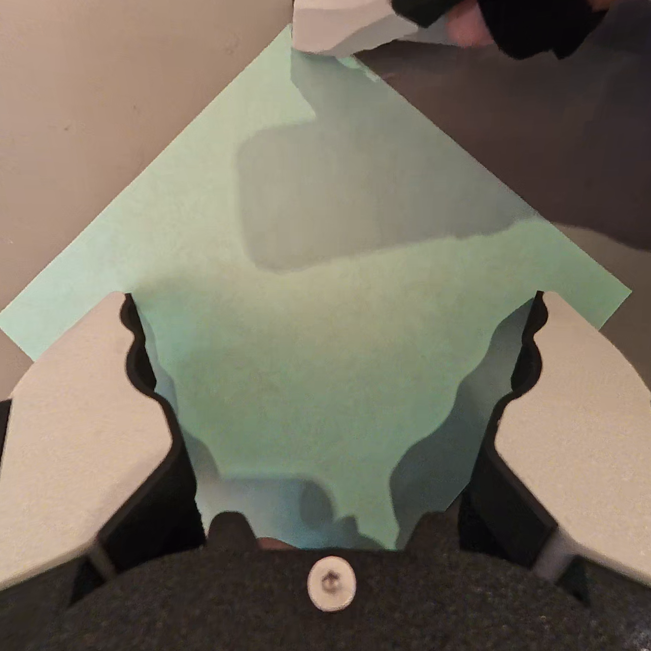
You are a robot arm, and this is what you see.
Operator: Estimate the distance from the camera to the surface at [221, 350].
Robot: Looks like 13.6 cm.
Operator: Estimate the distance from the camera to the surface at [2, 307].
Robot: Looks like 13.8 cm.
Operator: Estimate the distance from the camera to the surface at [164, 414].
Robot: Looks like 7.8 cm.
Operator: Estimate the distance from the camera to the surface at [235, 588].
Robot: Looks like 5.1 cm.
Operator: Estimate the distance from the camera to the surface at [445, 130].
Robot: Looks like 13.7 cm.
Operator: Estimate the distance from the camera to the surface at [357, 101].
Robot: Looks like 13.9 cm.
